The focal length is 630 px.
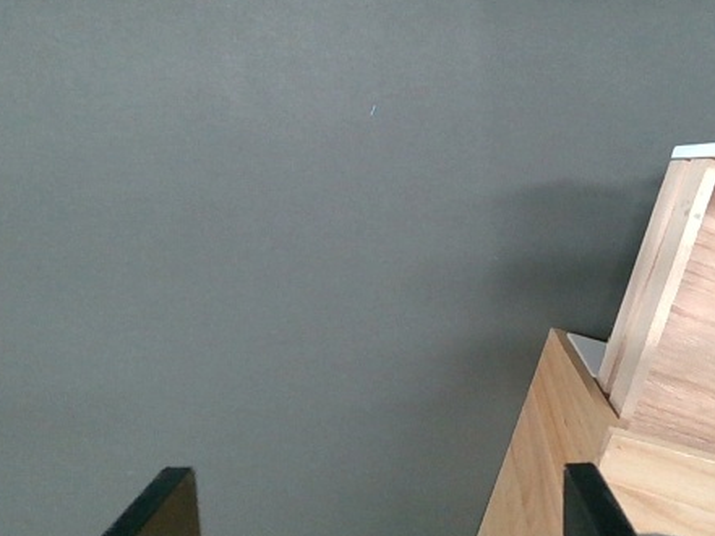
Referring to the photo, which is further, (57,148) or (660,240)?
(57,148)

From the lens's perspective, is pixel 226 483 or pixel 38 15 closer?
pixel 38 15

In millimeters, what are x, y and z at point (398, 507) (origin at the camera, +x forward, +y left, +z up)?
(636, -42, -244)

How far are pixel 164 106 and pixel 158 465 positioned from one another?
1.163 ft

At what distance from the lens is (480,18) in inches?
20.36

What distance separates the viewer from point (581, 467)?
5.49 inches

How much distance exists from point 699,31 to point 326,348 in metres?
0.431

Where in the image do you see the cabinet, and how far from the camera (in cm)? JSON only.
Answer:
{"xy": [550, 523], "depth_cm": 42.6}

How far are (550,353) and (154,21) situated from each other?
448 mm

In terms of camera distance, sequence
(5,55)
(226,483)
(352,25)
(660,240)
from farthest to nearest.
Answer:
(226,483), (5,55), (352,25), (660,240)

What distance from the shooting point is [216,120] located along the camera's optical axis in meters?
0.565

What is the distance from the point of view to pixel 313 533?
0.656 m

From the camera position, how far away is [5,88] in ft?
1.910

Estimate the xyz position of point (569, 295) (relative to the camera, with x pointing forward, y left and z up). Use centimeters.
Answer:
(56.3, -19.6, -2.5)

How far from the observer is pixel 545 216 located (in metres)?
0.549

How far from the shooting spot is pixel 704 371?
439mm

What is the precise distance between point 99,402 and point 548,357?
1.441 feet

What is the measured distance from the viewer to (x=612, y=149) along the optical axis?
528mm
